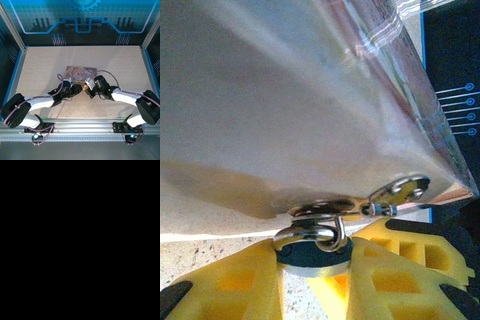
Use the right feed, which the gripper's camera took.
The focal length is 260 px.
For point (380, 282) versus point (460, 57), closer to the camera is point (380, 282).
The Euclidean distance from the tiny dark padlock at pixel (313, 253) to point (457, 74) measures 71.5 cm.
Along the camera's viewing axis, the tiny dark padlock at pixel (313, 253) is 8.1 cm out.
